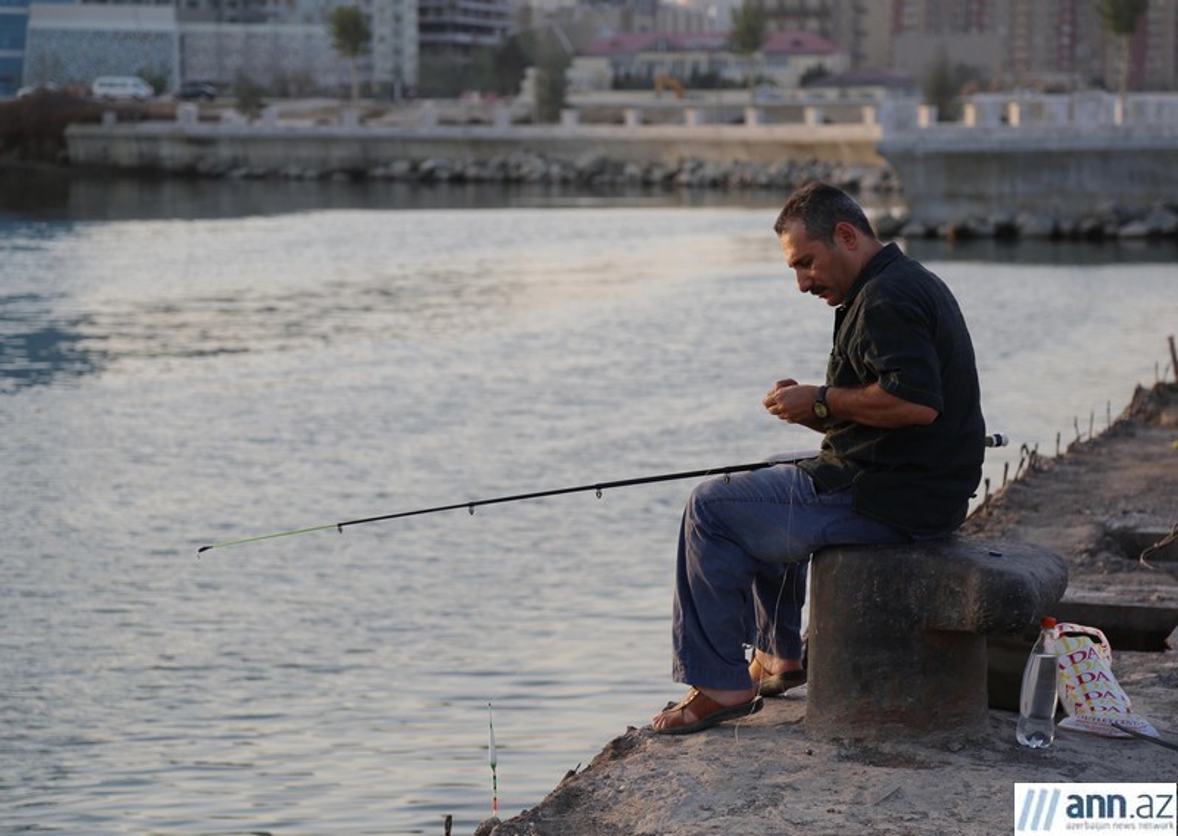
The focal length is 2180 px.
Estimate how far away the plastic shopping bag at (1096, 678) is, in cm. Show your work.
Opposite edges: (1099, 629), (1099, 735)
Actual span: about 29.6 cm
Span in the image = 735 - 629 = 106 px
Depth = focal length * actual span / span in the image = 2180 * 29.6 / 106 = 608.8 cm
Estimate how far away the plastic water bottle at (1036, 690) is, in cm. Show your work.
Opposite edges: (1047, 616), (1032, 749)
Actual span: about 36.7 cm
Span in the image = sqrt((1047 - 1032)^2 + (749 - 616)^2) = 134 px
Depth = focal length * actual span / span in the image = 2180 * 36.7 / 134 = 597.1 cm
